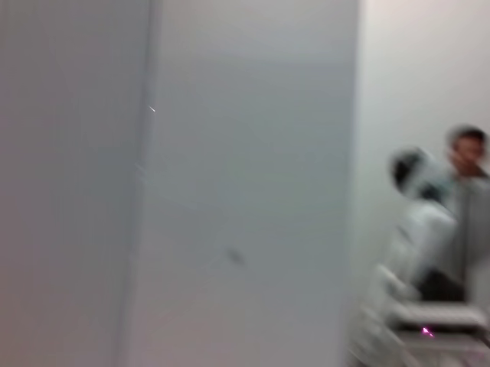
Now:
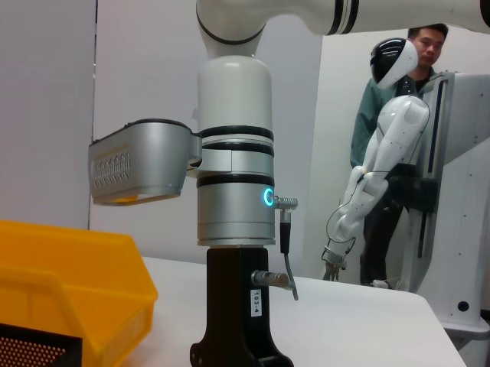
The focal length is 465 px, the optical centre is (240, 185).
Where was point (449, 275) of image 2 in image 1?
out of view
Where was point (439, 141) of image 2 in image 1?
out of view
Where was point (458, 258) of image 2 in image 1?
out of view
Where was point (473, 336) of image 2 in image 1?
out of view
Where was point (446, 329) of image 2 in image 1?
out of view
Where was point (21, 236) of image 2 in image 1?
out of view
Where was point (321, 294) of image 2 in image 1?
out of view
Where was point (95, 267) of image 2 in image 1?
out of view
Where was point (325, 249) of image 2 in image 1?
out of view
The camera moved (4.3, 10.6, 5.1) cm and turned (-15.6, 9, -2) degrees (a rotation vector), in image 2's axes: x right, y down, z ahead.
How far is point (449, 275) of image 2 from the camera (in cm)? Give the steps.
In image 1: out of view, so can't triangulate
Estimated depth ≈ 192.8 cm
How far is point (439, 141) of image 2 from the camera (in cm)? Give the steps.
In image 1: out of view, so can't triangulate
Estimated depth ≈ 193.1 cm
